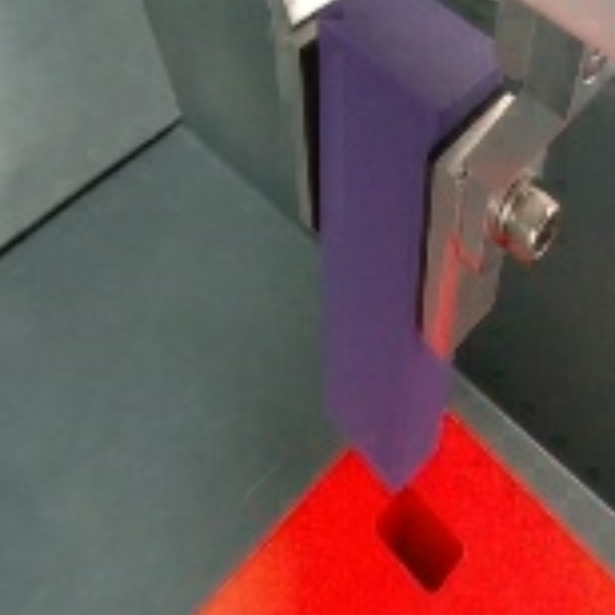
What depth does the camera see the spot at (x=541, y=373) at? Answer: The camera is separated from the spot at (x=541, y=373) by 33.1 cm.
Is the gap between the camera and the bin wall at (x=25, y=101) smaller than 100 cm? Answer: yes
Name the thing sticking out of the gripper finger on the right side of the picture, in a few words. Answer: A silver bolt
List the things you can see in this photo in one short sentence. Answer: A gripper holds a purple block above a red surface with a hole in it, surrounded by dark grey panels.
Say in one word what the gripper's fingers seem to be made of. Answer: Metal
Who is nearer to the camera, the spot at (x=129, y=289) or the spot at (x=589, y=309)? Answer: Comparing the spot at (x=129, y=289) with the spot at (x=589, y=309), the nearer to the camera is the spot at (x=589, y=309).
